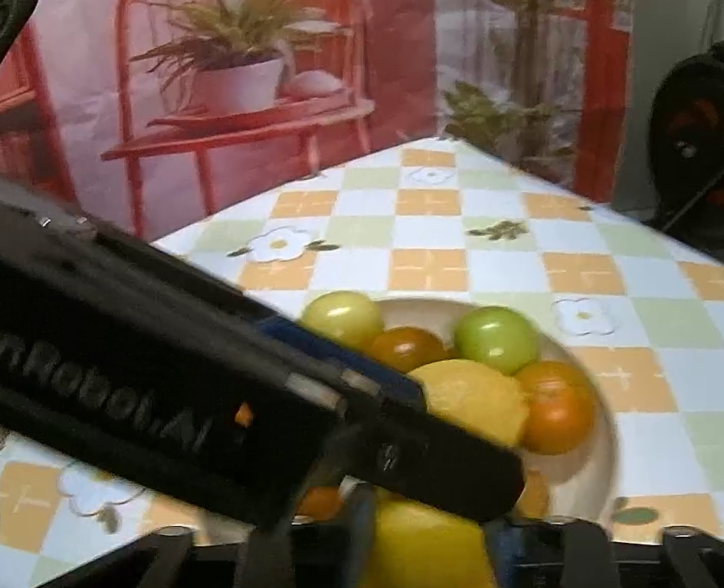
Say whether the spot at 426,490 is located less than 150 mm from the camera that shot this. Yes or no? Yes
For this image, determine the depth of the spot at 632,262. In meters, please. 0.405 m
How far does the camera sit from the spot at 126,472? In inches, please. 2.6 in
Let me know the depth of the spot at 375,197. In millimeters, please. 524 mm
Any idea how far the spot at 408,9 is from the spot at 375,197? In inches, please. 22.6 in
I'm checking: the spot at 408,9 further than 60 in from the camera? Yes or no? No
